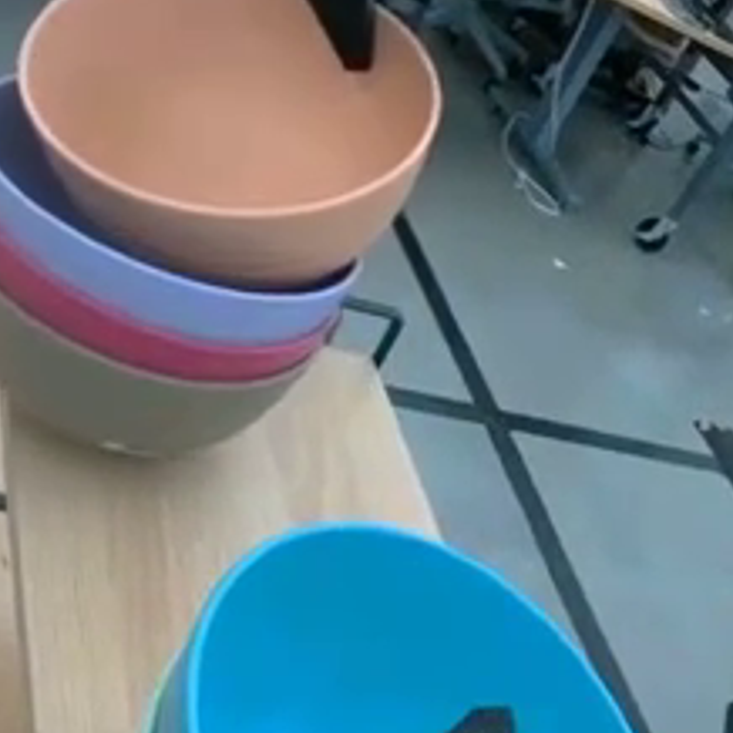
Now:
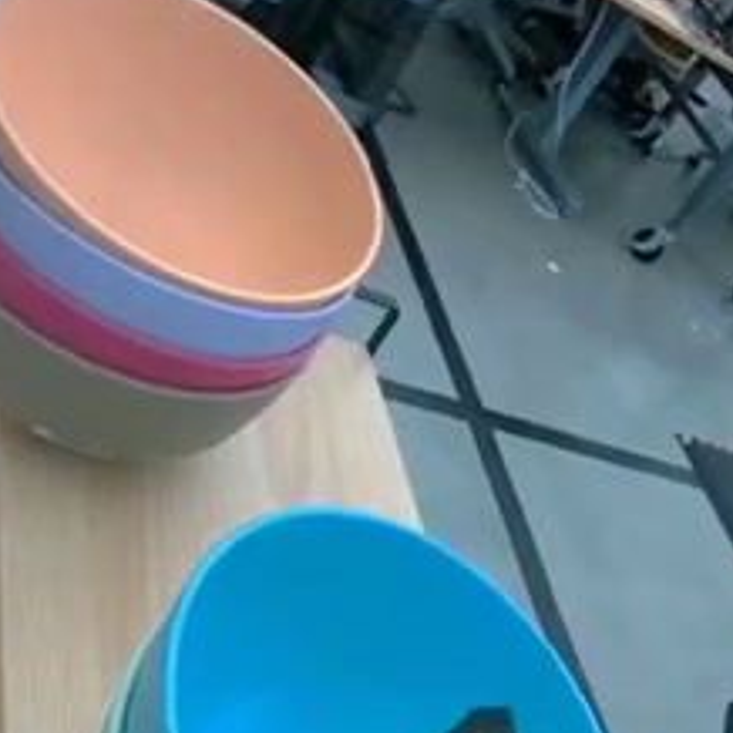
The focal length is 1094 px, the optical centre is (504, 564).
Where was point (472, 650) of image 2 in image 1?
[491, 654]
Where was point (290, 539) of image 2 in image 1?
[307, 556]
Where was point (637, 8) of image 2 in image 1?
out of view
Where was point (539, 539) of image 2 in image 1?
[564, 537]
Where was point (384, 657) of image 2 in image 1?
[407, 667]
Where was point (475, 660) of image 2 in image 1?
[494, 663]
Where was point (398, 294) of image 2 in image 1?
[401, 303]
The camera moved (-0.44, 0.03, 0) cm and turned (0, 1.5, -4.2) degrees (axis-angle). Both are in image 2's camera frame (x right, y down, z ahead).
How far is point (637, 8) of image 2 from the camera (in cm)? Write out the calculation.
In image 1: out of view, so can't triangulate
Estimated depth ~ 307.9 cm
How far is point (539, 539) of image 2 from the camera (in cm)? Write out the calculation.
In image 1: (564, 537)
Lens distortion: small
With the camera's turn undone = (564, 537) rotated by (0, -1.5, 4.2) degrees = (537, 540)
Shift in x = 537 - 539 = -2 px, too small to triangulate
Estimated depth ~ 241.6 cm
